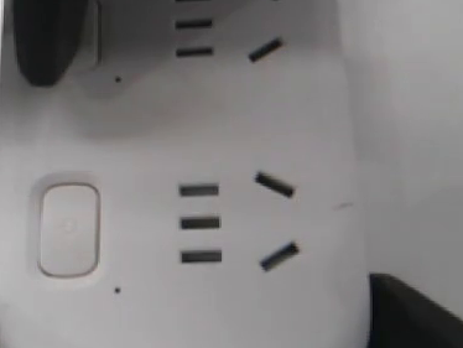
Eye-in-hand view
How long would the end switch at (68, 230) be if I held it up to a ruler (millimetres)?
17 mm.
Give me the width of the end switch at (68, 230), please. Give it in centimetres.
1.1 cm.
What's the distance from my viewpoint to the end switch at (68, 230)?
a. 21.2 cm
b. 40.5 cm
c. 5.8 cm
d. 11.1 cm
d
